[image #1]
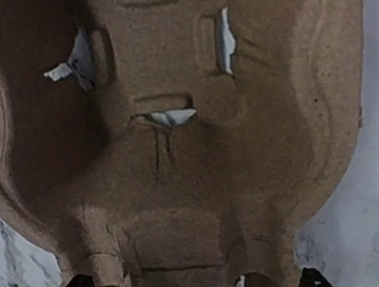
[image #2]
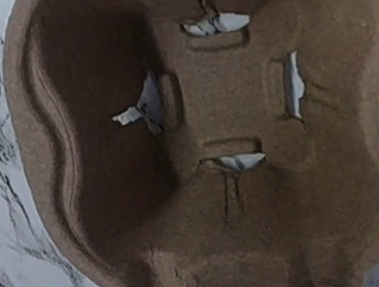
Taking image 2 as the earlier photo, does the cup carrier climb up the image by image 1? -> yes
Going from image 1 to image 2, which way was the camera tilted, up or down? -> up
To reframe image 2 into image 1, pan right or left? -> right
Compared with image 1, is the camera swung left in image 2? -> yes
